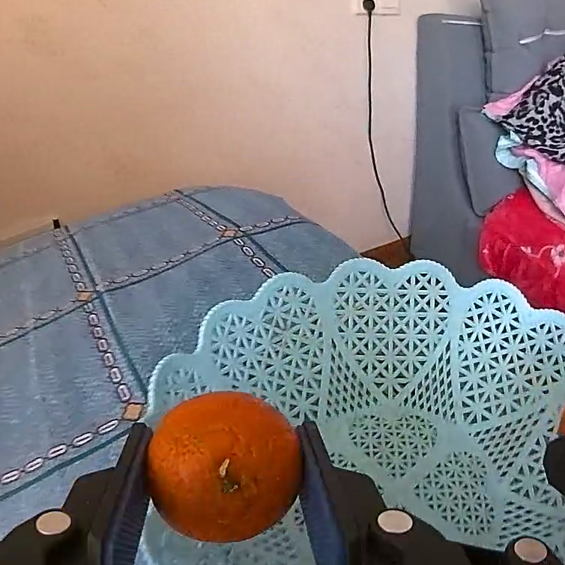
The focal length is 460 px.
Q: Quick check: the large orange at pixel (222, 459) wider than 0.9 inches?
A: Yes
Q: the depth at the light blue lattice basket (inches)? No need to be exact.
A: 9
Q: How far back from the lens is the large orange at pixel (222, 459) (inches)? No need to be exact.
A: 4
